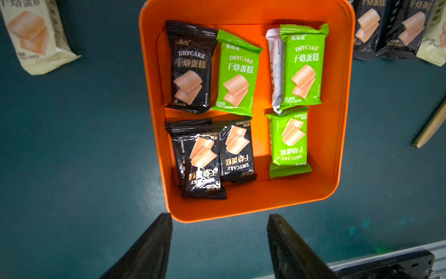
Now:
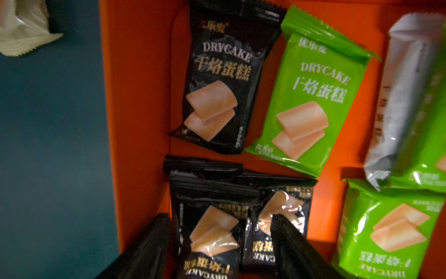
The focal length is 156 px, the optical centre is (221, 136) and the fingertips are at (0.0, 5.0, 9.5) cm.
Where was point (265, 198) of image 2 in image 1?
[226, 131]
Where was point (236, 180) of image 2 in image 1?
[208, 124]
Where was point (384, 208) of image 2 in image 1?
[284, 123]
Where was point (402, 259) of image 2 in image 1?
[298, 148]
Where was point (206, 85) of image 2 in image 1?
[183, 73]
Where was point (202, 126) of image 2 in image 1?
[185, 96]
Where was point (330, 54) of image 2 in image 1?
[241, 50]
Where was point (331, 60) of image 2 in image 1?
[243, 53]
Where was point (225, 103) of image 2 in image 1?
[196, 81]
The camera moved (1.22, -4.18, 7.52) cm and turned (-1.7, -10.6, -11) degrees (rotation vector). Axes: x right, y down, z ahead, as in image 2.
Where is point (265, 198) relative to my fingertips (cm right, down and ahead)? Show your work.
Same point in image 1: (226, 131)
Lens distortion: small, but non-square pixels can throw off triangulation
Estimated depth ~ 9.8 cm
Right of the camera ~ 2.8 cm
Down from the camera ~ 3.6 cm
Offset = (right, down, depth) - fingertips = (2.8, 3.6, 9.8) - (0.0, 5.0, 9.5) = (2.8, -1.4, 0.3) cm
Between the fingers? maybe
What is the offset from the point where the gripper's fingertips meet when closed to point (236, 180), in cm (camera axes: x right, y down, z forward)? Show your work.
Same point in image 1: (208, 124)
Lens distortion: small, but non-square pixels can throw off triangulation
Estimated depth ~ 10.1 cm
Right of the camera ~ 1.0 cm
Down from the camera ~ 2.7 cm
Offset = (right, down, depth) - fingertips = (1.0, 2.7, 10.1) - (0.0, 5.0, 9.5) = (1.0, -2.3, 0.6) cm
Between the fingers? no
